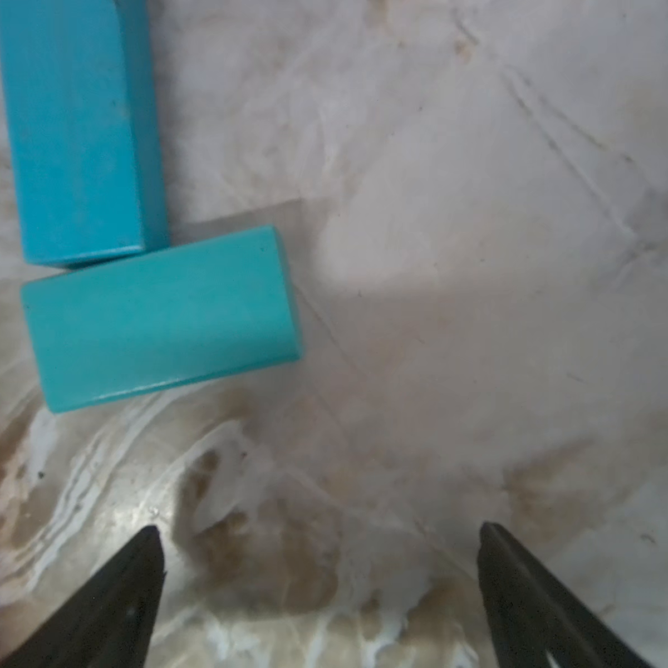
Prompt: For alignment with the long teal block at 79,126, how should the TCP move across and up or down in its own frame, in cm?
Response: Left by 5.5 cm, up by 8.9 cm.

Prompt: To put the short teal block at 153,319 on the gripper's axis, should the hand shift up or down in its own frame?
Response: Up.

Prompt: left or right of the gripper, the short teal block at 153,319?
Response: Left.

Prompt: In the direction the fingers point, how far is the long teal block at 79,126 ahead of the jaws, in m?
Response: ~0.030 m.

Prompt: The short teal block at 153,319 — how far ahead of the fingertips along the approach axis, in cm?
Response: ~1.4 cm.

